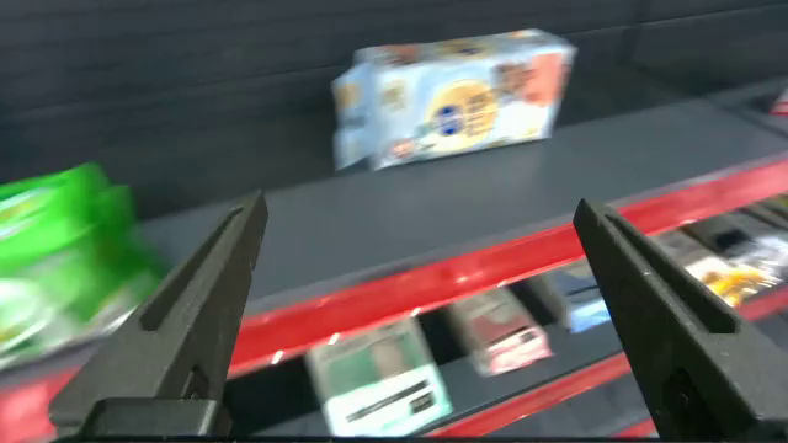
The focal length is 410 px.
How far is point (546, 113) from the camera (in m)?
0.455
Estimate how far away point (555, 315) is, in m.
0.794
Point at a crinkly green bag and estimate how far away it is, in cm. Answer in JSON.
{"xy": [62, 257], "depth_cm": 24.9}
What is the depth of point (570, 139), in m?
0.469
